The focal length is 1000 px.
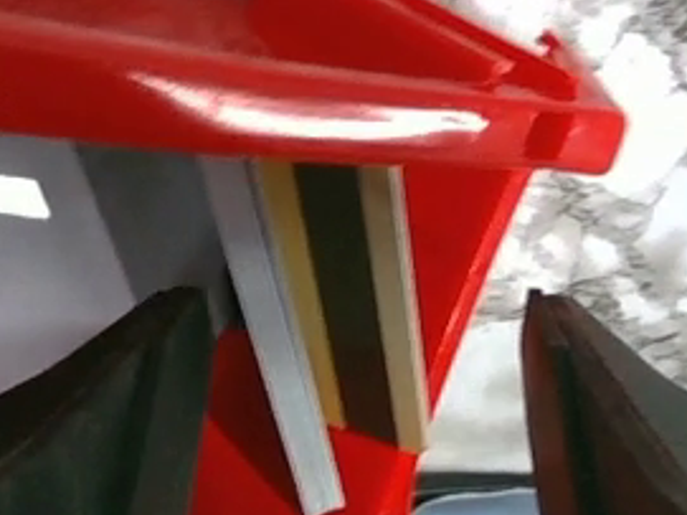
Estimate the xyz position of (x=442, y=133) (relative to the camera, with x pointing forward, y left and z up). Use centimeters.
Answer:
(11.9, -1.2, 1.5)

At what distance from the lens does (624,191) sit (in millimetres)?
283

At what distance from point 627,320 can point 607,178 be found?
6.4 centimetres

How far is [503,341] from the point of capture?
28.6 centimetres

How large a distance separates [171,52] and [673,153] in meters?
0.224

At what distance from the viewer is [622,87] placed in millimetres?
259

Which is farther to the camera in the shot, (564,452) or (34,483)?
(564,452)

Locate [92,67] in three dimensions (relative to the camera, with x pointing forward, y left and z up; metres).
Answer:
(0.090, 0.022, 0.017)

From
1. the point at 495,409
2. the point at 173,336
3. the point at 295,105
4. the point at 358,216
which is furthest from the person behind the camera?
the point at 495,409

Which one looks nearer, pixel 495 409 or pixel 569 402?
pixel 569 402

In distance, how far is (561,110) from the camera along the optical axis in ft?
0.430

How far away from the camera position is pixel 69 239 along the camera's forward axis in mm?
193

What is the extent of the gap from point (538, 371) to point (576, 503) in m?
0.030

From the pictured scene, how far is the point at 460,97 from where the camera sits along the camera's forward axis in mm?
119

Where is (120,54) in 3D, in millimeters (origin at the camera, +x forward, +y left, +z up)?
(91, 20, 19)

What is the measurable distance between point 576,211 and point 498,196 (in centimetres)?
9.5

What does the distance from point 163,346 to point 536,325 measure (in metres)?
0.050

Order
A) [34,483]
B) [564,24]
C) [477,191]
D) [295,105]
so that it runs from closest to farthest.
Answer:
[34,483], [295,105], [477,191], [564,24]

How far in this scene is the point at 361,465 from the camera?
211 millimetres

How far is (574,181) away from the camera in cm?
26.8

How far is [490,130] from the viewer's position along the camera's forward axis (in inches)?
4.90

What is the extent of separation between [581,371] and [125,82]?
5.6cm

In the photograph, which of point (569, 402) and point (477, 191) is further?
point (477, 191)
